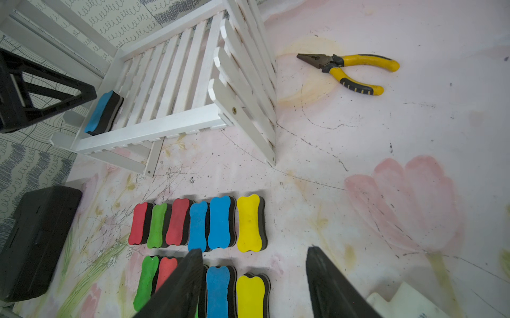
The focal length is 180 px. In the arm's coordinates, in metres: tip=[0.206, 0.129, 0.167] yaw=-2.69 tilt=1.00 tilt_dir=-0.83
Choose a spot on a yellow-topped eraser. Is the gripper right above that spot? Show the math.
Yellow-topped eraser: at (252, 241)
Where the gripper would land: (304, 254)
Gap right in the picture ~ -0.063 m
Gap up in the picture ~ 0.015 m
Picture right, in the arm's axes = (cos(yaw), sin(yaw)) = (cos(-2.69), sin(-2.69)) = (-0.900, -0.436)
Picture up, in the arm's axes = (-sin(yaw), cos(yaw)) = (0.436, -0.900)
Move = gap right * picture right + gap up * picture up = -0.063 * (-0.900, -0.436) + 0.015 * (0.436, -0.900) = (0.063, 0.014) m
New position = tip + move = (0.206, 0.129) + (0.063, 0.014) = (0.269, 0.143) m
Distance to move = sqrt(0.063**2 + 0.014**2) = 0.065 m
Lined up (within 0.02 m)? 0.065 >= 0.02, so no
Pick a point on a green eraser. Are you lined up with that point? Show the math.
Green eraser: at (151, 262)
Where the gripper would land: (304, 254)
Gap right in the picture ~ -0.249 m
Gap up in the picture ~ -0.013 m
Picture right, in the arm's axes = (cos(yaw), sin(yaw)) = (cos(-2.69), sin(-2.69)) = (-0.900, -0.436)
Picture up, in the arm's axes = (-sin(yaw), cos(yaw)) = (0.436, -0.900)
Move = gap right * picture right + gap up * picture up = -0.249 * (-0.900, -0.436) + (-0.013) * (0.436, -0.900) = (0.218, 0.120) m
New position = tip + move = (0.206, 0.129) + (0.218, 0.120) = (0.424, 0.249) m
Distance to move = sqrt(0.218**2 + 0.120**2) = 0.249 m
Lined up (within 0.02 m)? 0.249 >= 0.02, so no
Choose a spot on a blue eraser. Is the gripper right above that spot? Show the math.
Blue eraser: at (199, 210)
Where the gripper would land: (304, 254)
Gap right in the picture ~ -0.159 m
Gap up in the picture ~ 0.059 m
Picture right, in the arm's axes = (cos(yaw), sin(yaw)) = (cos(-2.69), sin(-2.69)) = (-0.900, -0.436)
Picture up, in the arm's axes = (-sin(yaw), cos(yaw)) = (0.436, -0.900)
Move = gap right * picture right + gap up * picture up = -0.159 * (-0.900, -0.436) + 0.059 * (0.436, -0.900) = (0.169, 0.016) m
New position = tip + move = (0.206, 0.129) + (0.169, 0.016) = (0.375, 0.145) m
Distance to move = sqrt(0.169**2 + 0.016**2) = 0.170 m
Lined up (within 0.02 m)? 0.170 >= 0.02, so no
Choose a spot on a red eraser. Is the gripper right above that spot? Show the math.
Red eraser: at (142, 214)
Where the gripper would land: (304, 254)
Gap right in the picture ~ -0.296 m
Gap up in the picture ~ 0.061 m
Picture right, in the arm's axes = (cos(yaw), sin(yaw)) = (cos(-2.69), sin(-2.69)) = (-0.900, -0.436)
Picture up, in the arm's axes = (-sin(yaw), cos(yaw)) = (0.436, -0.900)
Move = gap right * picture right + gap up * picture up = -0.296 * (-0.900, -0.436) + 0.061 * (0.436, -0.900) = (0.293, 0.074) m
New position = tip + move = (0.206, 0.129) + (0.293, 0.074) = (0.499, 0.203) m
Distance to move = sqrt(0.293**2 + 0.074**2) = 0.302 m
Lined up (within 0.02 m)? 0.302 >= 0.02, so no
